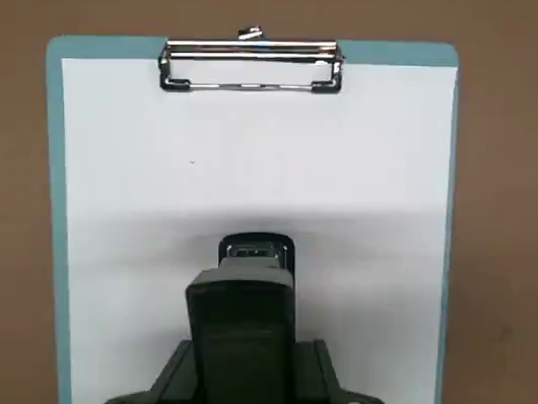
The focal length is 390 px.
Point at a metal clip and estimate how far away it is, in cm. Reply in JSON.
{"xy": [251, 46], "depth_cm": 20.5}
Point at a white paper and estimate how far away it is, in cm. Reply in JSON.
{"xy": [343, 173], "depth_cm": 21.5}
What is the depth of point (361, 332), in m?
0.223
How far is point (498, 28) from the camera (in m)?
0.210
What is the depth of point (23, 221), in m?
0.218
